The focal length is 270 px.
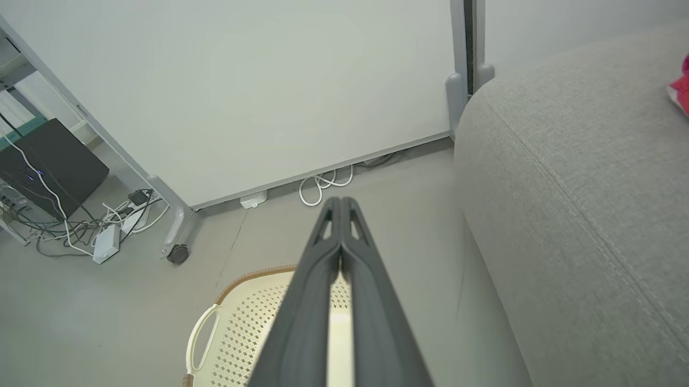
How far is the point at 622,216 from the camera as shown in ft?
0.607

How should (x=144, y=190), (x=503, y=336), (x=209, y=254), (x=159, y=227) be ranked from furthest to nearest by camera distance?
1. (x=144, y=190)
2. (x=159, y=227)
3. (x=209, y=254)
4. (x=503, y=336)

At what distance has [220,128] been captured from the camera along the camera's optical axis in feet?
2.426

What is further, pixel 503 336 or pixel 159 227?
pixel 159 227

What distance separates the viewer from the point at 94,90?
2.124 ft

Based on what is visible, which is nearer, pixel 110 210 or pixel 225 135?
pixel 225 135

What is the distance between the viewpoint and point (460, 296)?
515 mm

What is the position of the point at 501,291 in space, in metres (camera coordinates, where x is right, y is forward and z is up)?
(0.214, 0.356, -0.134)

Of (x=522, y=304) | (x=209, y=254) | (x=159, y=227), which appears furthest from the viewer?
(x=159, y=227)

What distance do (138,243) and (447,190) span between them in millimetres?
1172

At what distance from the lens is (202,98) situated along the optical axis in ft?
2.224

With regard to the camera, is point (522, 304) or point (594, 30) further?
point (594, 30)

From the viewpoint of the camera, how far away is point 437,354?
1.508 ft

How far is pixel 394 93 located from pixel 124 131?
2.523 feet

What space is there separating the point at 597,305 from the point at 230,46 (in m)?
0.743

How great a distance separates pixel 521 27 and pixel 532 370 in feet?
2.255

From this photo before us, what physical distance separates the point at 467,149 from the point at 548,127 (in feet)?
0.435

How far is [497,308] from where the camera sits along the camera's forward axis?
1.570ft

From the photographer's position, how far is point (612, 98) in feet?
0.821

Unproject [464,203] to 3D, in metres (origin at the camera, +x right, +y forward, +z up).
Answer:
(0.216, 0.478, -0.017)

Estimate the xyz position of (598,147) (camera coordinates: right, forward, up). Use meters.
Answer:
(0.225, 0.225, 0.041)

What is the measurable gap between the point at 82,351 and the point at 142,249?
0.367 meters

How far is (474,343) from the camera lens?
452 mm
